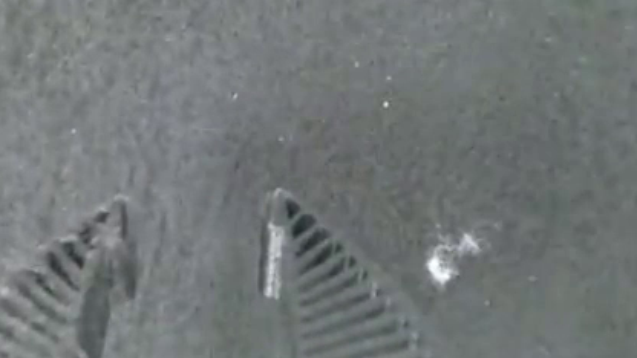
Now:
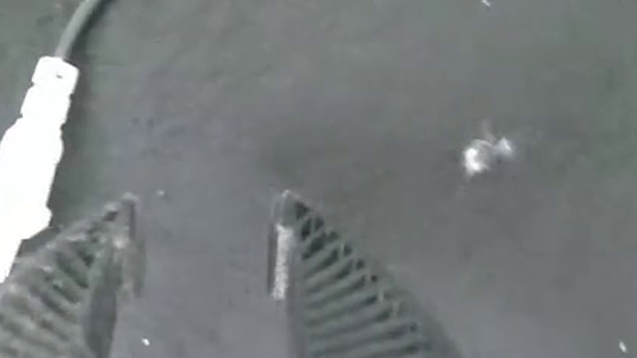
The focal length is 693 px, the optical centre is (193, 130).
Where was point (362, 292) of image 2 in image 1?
on the gripper
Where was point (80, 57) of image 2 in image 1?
hidden
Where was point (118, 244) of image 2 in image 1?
moved
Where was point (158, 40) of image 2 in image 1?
hidden
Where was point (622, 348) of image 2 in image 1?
out of view
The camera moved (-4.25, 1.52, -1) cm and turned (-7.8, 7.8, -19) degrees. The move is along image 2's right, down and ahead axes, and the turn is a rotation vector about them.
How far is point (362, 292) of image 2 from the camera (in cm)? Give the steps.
Match in image 1: it moves with the camera, so can't triangulate
Depth by eye ≈ 10.2 cm
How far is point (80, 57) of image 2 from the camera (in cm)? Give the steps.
Match in image 1: hidden, so can't triangulate
Depth by eye ≈ 15.7 cm
